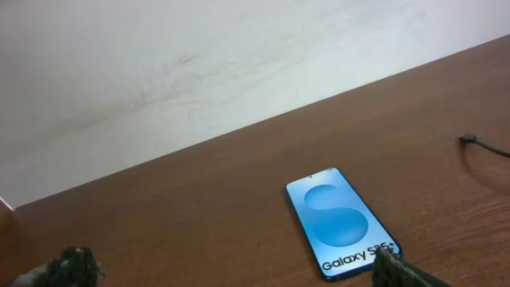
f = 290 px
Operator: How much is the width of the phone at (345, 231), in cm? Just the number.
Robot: 7.4
